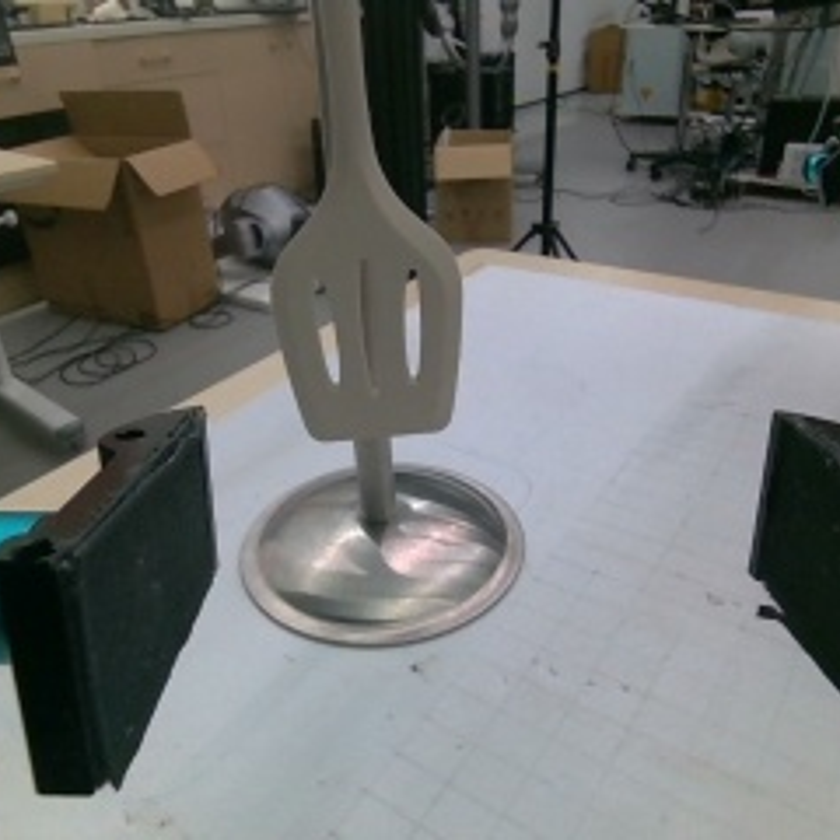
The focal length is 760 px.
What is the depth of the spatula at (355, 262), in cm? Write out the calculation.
Actual size ≈ 7.1 cm
Edge pixels: (281, 262), (453, 262)
Size in pixels = 453 - 281 = 172 px
Depth = focal length * actual size / size in pixels = 760 * 7.1 / 172 = 31.4 cm
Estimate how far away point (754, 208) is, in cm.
311.0
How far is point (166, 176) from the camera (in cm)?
212.7
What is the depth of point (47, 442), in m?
1.776
